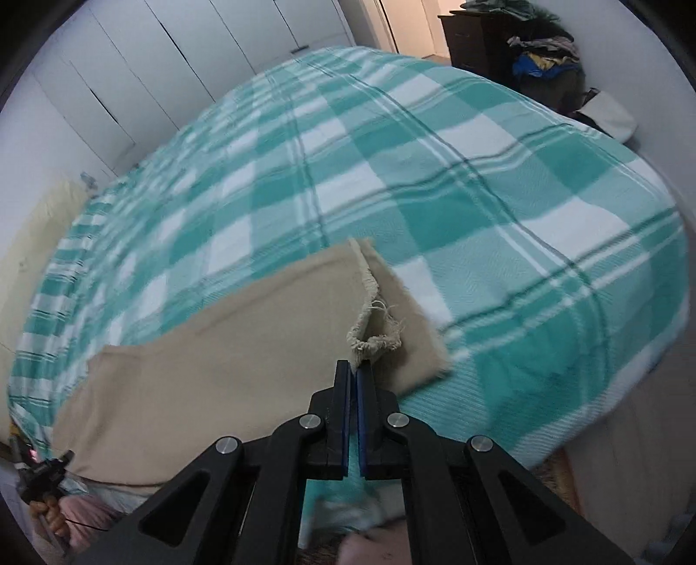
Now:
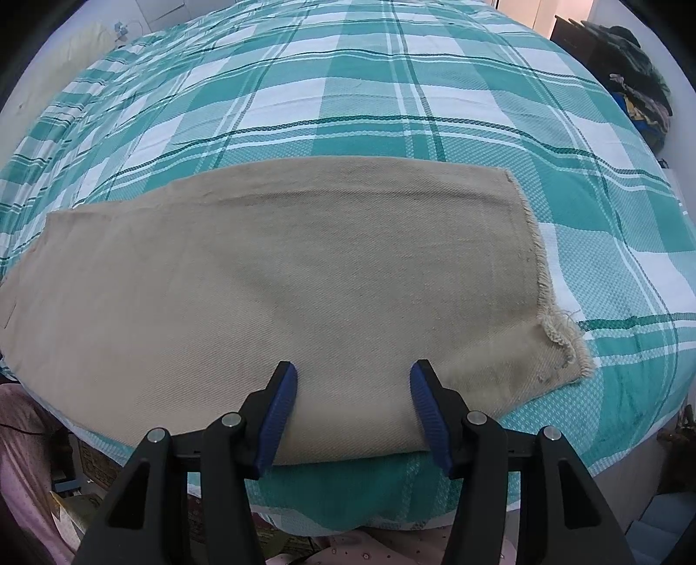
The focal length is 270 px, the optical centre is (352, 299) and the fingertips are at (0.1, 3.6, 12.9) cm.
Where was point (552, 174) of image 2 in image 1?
[423, 208]
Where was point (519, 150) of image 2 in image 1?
[389, 208]
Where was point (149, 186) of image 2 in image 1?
[163, 332]
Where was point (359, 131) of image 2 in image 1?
[275, 255]
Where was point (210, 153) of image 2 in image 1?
[195, 300]
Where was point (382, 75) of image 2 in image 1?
[286, 192]
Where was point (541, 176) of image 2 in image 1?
[409, 219]
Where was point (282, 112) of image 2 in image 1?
[229, 256]
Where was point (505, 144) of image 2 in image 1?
[376, 209]
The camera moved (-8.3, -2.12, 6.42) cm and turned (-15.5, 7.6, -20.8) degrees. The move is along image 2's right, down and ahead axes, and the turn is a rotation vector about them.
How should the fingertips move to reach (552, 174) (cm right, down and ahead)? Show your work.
In image 1: (423, 208)
Lens distortion: too large to triangulate
Estimated depth ~ 14.6 cm
Right of the camera ~ 15.2 cm
Down from the camera ~ -9.5 cm
From the fingertips = (right, down, depth) - fingertips = (15.2, -9.5, 14.6) - (0.1, 3.6, 12.9) = (15.1, -13.1, 1.7) cm
Is that point where the fingertips would close? no
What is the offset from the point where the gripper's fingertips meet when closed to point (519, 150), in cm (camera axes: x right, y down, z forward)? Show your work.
In image 1: (389, 208)
Lens distortion: too large to triangulate
Estimated depth ~ 15.5 cm
Right of the camera ~ 12.9 cm
Down from the camera ~ -11.5 cm
From the fingertips = (right, down, depth) - fingertips = (12.9, -11.5, 15.5) - (0.1, 3.6, 12.9) = (12.8, -15.1, 2.6) cm
Is that point where the fingertips would close? no
